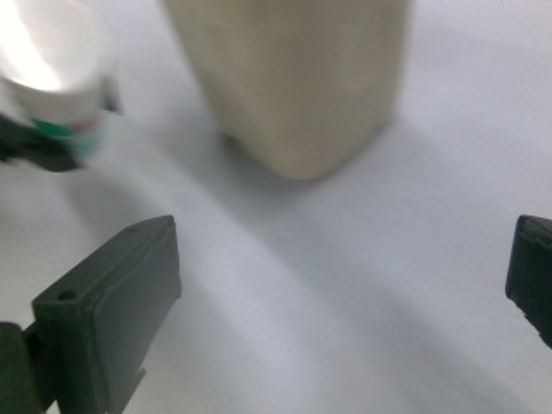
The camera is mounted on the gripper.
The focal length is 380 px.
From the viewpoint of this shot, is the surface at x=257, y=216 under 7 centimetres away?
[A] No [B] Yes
[A] No
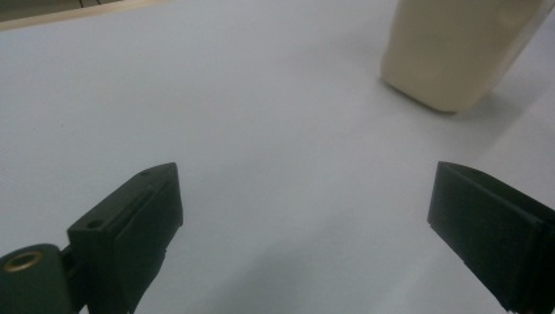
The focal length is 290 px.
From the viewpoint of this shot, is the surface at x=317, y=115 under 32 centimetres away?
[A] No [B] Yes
[B] Yes
